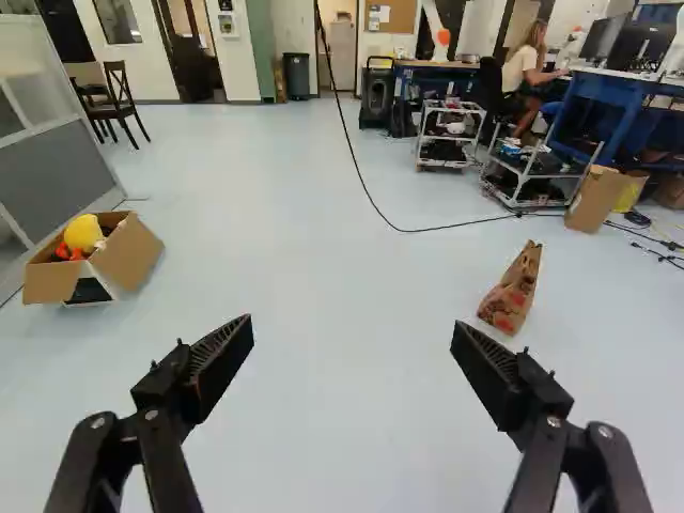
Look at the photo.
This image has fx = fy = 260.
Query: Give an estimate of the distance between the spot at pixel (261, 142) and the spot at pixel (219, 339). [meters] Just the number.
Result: 4.009
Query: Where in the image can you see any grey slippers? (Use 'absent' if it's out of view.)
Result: absent
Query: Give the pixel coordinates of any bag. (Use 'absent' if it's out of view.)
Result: (512, 291)
